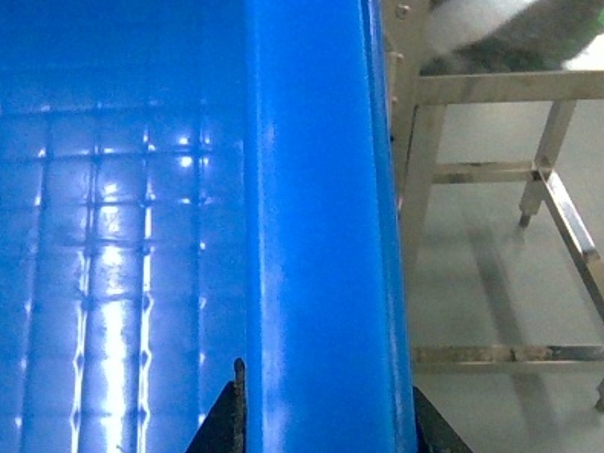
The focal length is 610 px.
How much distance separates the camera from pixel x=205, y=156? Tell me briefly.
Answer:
I'd say 0.253 m.
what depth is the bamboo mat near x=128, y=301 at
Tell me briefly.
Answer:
I can't answer that: there isn't a bamboo mat in the photo.
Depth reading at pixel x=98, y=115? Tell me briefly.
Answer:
Depth: 0.250 m.
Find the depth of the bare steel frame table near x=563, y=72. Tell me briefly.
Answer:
Looks like 0.803 m.
